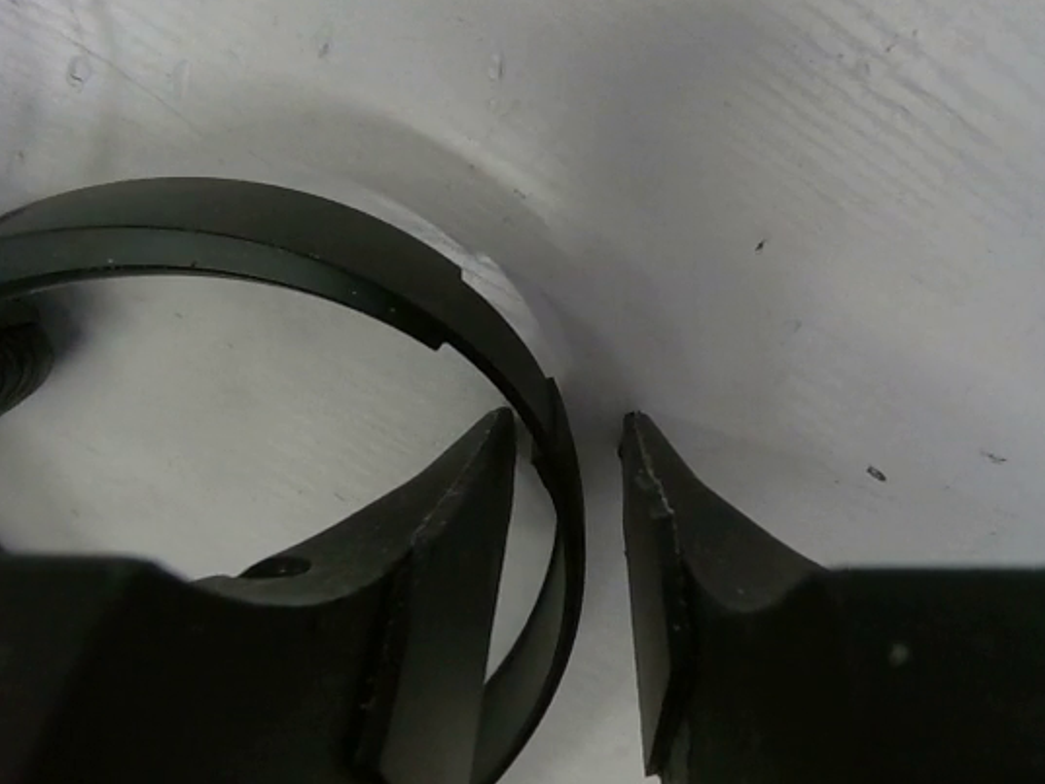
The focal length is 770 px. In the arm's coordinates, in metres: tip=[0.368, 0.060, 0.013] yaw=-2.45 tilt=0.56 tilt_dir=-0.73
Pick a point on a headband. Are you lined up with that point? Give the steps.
Headband: at (271, 224)
Where the gripper would land: (567, 428)
Gap right in the picture ≈ -0.040 m
Gap up in the picture ≈ 0.045 m
Picture right, in the arm's axes = (cos(yaw), sin(yaw)) = (cos(-2.45), sin(-2.45)) = (-0.770, -0.638)
Picture up, in the arm's axes = (-sin(yaw), cos(yaw)) = (0.638, -0.770)
Move = gap right · picture right + gap up · picture up = -0.040 · (-0.770, -0.638) + 0.045 · (0.638, -0.770) = (0.060, -0.009) m
Goal = tip + move = (0.368, 0.060) + (0.060, -0.009) = (0.428, 0.051) m
Distance to move = √(0.060² + (-0.009)²) = 0.061 m
Lined up (within 0.02 m)? 0.061 ≥ 0.02, so no
